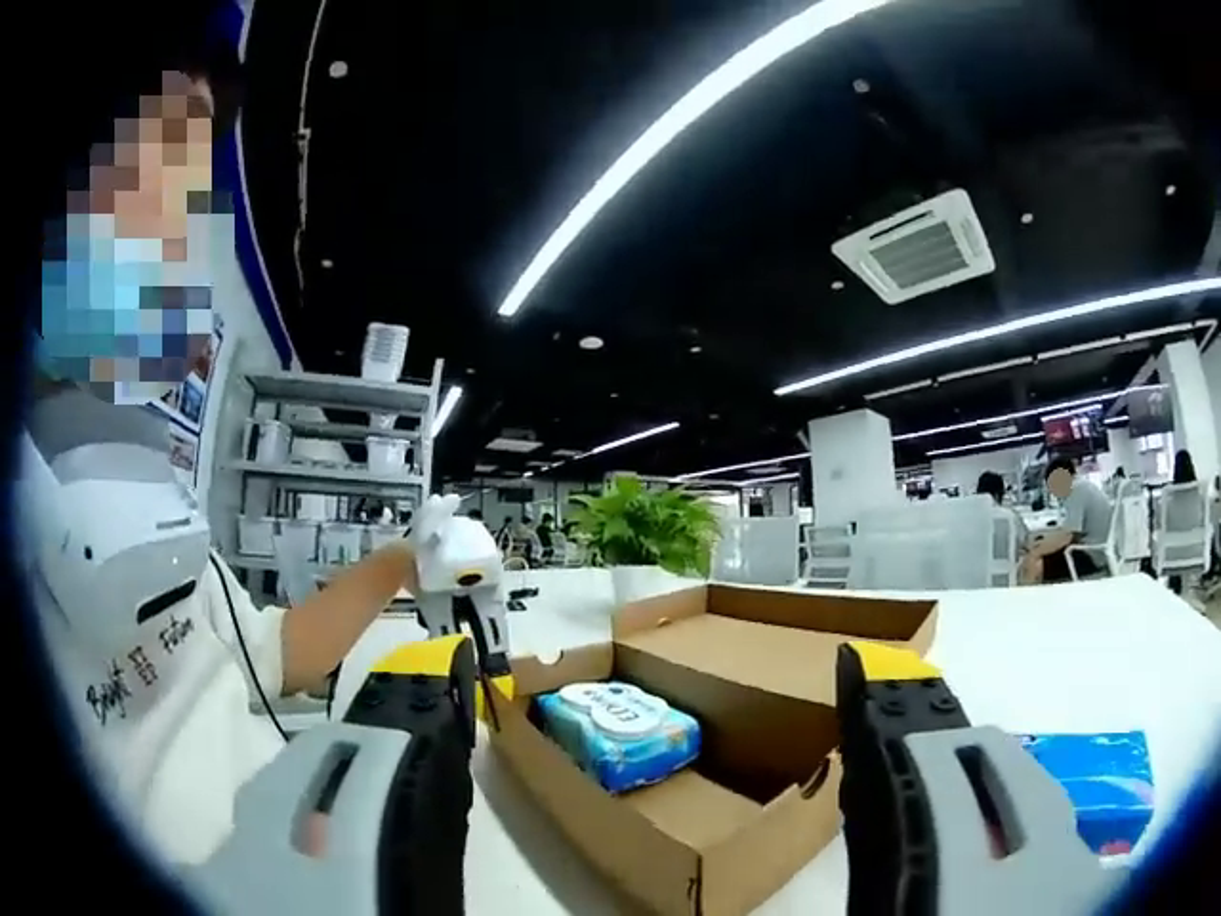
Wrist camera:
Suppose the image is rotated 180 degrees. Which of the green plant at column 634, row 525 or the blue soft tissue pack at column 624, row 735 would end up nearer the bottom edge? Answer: the green plant
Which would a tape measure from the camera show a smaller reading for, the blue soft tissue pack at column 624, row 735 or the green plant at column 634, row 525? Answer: the blue soft tissue pack
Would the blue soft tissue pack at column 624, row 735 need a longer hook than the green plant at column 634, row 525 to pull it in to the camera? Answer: no
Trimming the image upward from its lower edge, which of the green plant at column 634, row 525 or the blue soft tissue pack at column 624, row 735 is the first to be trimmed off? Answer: the blue soft tissue pack
